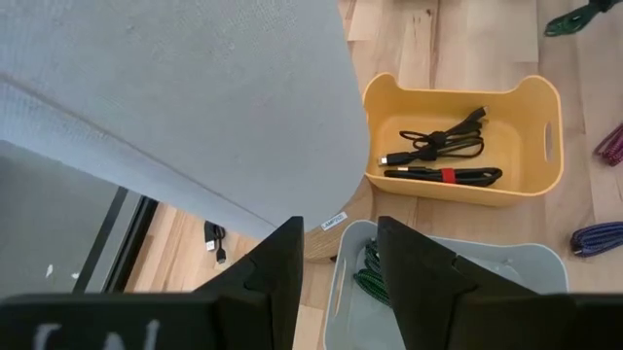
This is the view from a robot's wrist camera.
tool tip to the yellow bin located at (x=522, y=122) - 374 millimetres
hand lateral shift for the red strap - right by 149 millimetres
